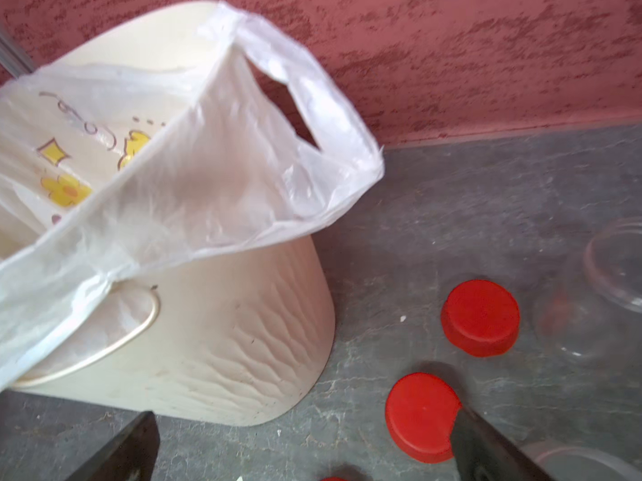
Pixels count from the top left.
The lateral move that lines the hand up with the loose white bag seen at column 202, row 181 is 4.2 cm to the left.
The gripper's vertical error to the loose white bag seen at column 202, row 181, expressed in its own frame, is 5.9 cm up.
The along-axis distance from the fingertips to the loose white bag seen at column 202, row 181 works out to 6.1 cm.
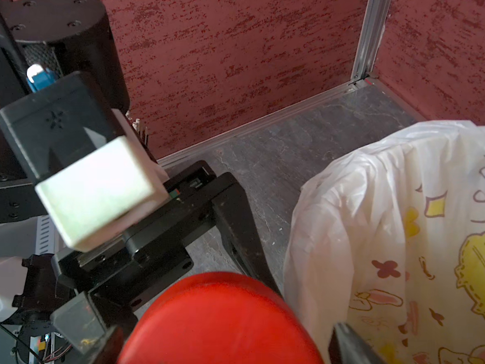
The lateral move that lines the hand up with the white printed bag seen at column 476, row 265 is 21.9 cm to the right.
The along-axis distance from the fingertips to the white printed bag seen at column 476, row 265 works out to 12.7 cm.
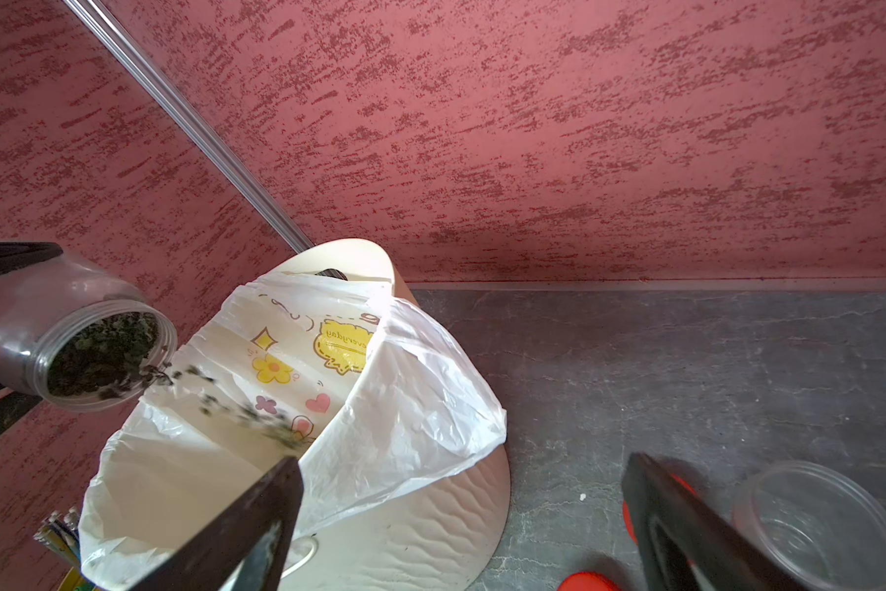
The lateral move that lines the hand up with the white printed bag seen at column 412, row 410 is 2.9 cm to the left.
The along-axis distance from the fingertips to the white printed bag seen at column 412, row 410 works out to 8.2 cm.
